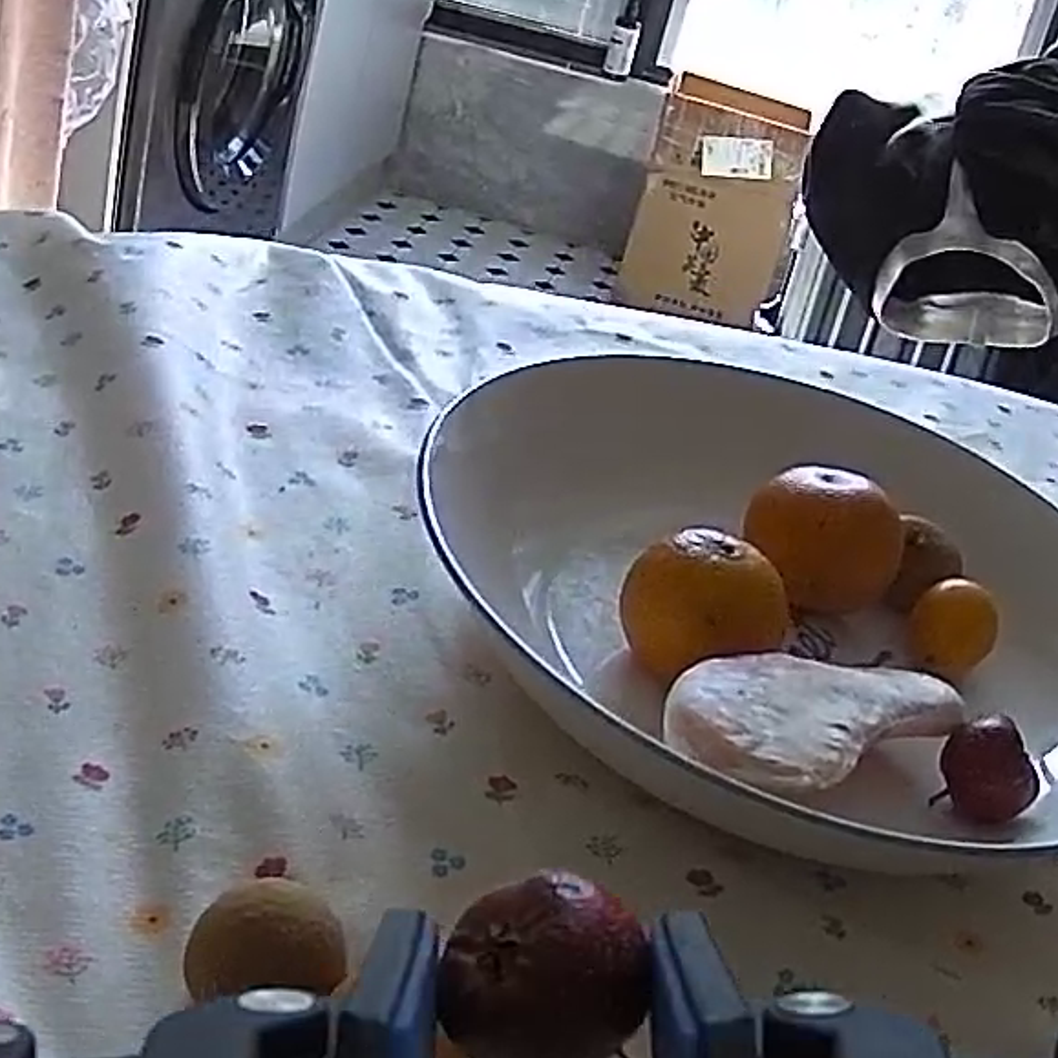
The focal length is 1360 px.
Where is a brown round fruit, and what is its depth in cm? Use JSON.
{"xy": [265, 932], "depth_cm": 21.8}
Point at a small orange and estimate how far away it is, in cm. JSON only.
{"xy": [702, 594], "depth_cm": 31.5}
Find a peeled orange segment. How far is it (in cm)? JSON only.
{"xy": [793, 726], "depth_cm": 27.5}
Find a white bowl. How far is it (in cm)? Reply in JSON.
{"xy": [569, 463], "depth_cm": 37.2}
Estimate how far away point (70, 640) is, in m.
0.298
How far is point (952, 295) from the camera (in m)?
1.233
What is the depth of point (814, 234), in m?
1.253
